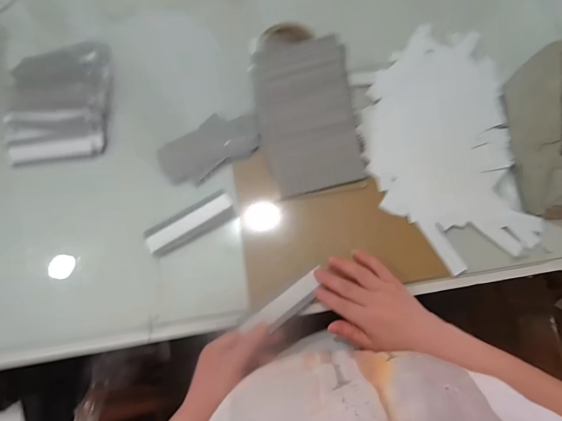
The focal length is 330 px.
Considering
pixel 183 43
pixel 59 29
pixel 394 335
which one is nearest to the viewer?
pixel 394 335

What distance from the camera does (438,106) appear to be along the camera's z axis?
19.99 inches

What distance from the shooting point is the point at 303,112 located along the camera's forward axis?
17.02 inches

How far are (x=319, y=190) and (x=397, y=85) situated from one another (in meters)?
0.229

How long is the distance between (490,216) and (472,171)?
2.70 inches

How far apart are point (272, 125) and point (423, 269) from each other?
0.935ft

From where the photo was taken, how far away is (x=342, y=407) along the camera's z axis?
0.276 m

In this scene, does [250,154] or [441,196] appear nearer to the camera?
[441,196]

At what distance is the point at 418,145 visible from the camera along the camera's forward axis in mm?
491

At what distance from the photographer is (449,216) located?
0.438 metres

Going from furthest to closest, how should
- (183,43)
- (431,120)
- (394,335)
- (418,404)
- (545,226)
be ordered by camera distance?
(183,43) → (431,120) → (545,226) → (394,335) → (418,404)

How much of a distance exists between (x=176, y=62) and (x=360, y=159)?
1.268ft

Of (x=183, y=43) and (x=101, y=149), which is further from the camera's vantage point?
(x=183, y=43)

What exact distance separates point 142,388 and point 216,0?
0.771 metres

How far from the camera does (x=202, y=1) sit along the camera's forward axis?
0.597 metres

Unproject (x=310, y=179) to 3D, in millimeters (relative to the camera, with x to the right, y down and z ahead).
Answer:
(42, -45, 458)

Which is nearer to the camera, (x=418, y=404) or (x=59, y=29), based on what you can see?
(x=418, y=404)

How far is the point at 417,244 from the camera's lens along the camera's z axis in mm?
440

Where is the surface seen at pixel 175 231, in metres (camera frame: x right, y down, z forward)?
(-0.146, 0.028, 0.469)

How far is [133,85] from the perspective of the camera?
565 mm

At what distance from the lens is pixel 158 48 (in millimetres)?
582

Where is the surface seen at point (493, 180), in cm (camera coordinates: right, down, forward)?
(30.3, -4.3, 44.9)
